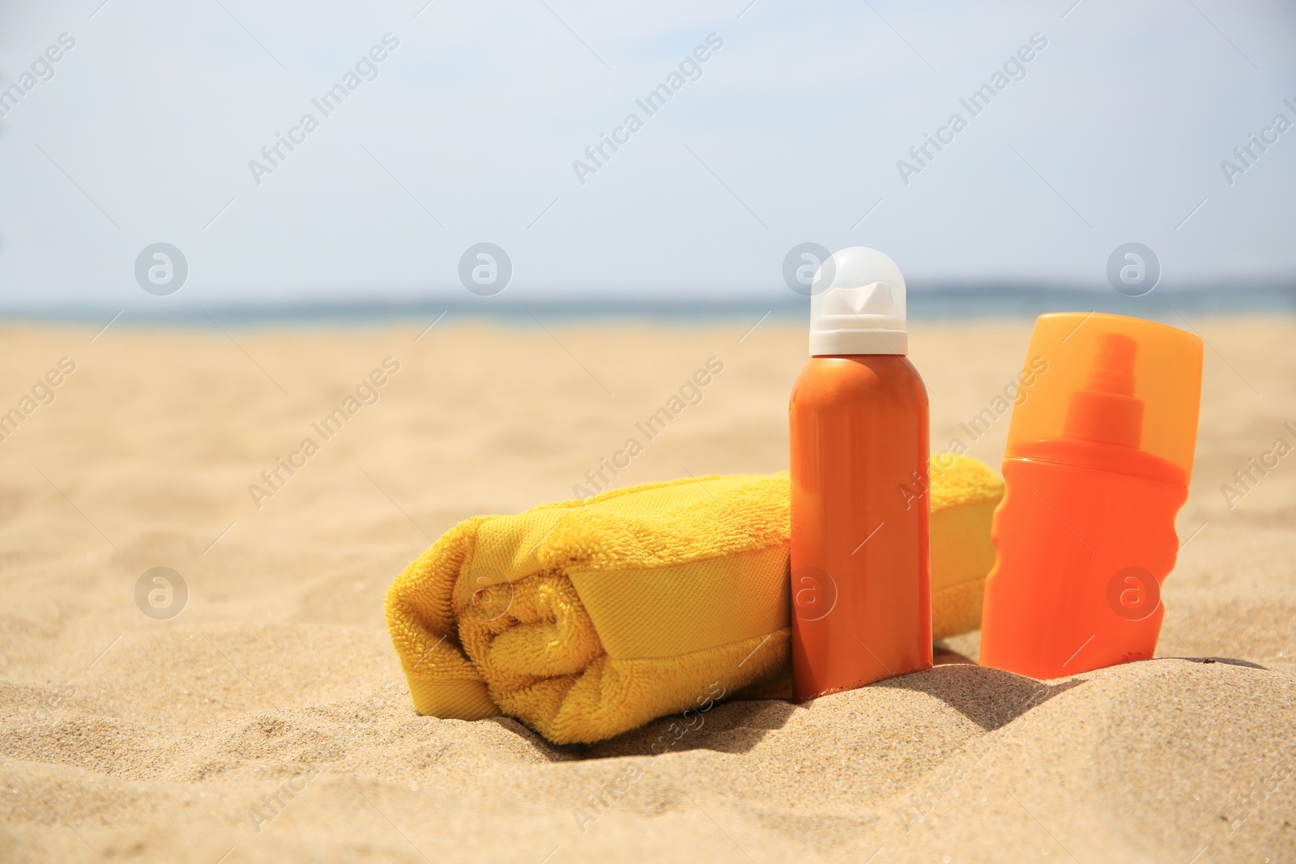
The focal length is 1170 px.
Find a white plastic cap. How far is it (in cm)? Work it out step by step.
Position in the image: (859, 304)
Edges: (855, 352), (859, 246)
Apparent span = √((859 - 855)² + (352 - 246)²) = 106 px
Real span ≈ 4.0 cm
Depth = focal length × real span / apparent span = 1170 × 4.0 / 106 = 44.2 cm
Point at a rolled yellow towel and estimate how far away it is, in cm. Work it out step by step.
Position in the image: (635, 602)
Edges: (397, 649), (988, 530)
Apparent span = √((988 - 397)² + (649 - 530)²) = 603 px
Real span ≈ 23.1 cm
Depth = focal length × real span / apparent span = 1170 × 23.1 / 603 = 44.8 cm
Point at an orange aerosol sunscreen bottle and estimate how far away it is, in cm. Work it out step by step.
Position in the image: (859, 487)
Edges: (859, 246), (859, 686)
Apparent span = 686 - 246 = 440 px
Real span ≈ 16.7 cm
Depth = focal length × real span / apparent span = 1170 × 16.7 / 440 = 44.4 cm
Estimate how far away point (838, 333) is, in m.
0.44
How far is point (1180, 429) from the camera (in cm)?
46.2
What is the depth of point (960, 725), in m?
0.42
